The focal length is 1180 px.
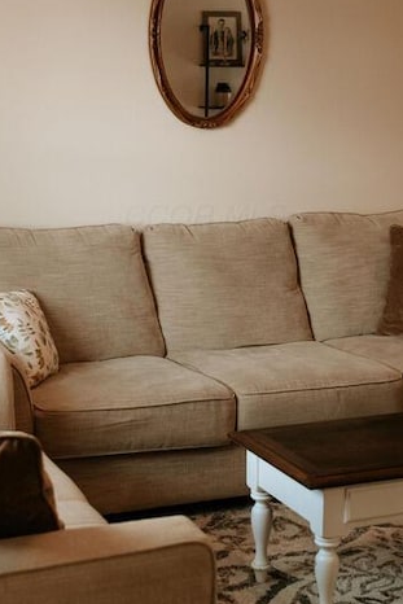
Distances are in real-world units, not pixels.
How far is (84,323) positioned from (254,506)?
3.89 ft

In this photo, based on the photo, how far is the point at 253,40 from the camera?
195 inches

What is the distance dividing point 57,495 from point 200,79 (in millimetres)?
2450

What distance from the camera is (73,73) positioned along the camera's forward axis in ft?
15.3

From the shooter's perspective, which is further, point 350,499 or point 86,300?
point 86,300

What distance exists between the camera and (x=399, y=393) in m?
4.17

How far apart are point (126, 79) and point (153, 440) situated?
164 centimetres

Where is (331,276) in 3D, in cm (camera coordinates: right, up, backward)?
(53, 10, -486)

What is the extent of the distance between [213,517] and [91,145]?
1610mm

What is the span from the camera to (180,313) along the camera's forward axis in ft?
15.0

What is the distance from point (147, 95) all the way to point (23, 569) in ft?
10.4

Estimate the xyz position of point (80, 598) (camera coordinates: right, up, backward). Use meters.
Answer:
(-0.19, -0.47, -1.94)

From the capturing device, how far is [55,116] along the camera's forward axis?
466cm

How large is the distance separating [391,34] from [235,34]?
77 centimetres

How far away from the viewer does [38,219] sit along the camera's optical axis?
15.4 ft

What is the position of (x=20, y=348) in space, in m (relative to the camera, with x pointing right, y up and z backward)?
(-0.60, -0.15, -3.90)

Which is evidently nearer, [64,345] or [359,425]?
[359,425]

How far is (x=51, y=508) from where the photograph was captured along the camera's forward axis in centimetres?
206

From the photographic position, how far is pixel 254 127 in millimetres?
5020

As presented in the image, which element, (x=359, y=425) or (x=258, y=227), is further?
(x=258, y=227)

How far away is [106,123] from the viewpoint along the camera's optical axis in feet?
15.6
